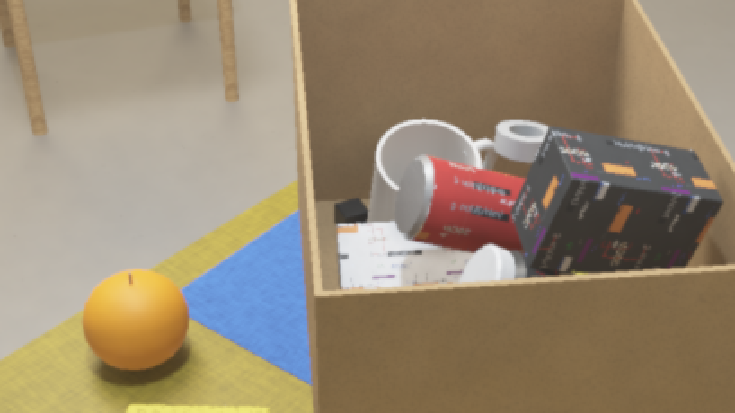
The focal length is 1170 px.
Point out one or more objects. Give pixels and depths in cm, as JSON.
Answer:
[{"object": "box", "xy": [613, 205], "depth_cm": 77.2}, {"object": "can", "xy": [457, 205], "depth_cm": 87.4}]

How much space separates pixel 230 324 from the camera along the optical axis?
1.00 meters

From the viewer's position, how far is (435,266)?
3.203 ft

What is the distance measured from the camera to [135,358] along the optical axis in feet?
3.03

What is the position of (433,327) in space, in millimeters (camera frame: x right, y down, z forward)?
(40, 74, 714)

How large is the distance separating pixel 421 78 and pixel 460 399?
0.40 metres

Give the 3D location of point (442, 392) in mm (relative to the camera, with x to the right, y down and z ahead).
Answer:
(48, 118, 748)

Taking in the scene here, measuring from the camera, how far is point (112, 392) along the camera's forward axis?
0.94m

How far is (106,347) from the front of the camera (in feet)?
3.02

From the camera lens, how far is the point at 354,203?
3.590 ft

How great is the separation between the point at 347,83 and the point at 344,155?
77mm

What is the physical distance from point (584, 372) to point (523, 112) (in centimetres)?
40.0

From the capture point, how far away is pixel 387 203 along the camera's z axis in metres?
1.00

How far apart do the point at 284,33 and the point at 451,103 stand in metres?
1.73

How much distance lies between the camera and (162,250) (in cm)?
211.1
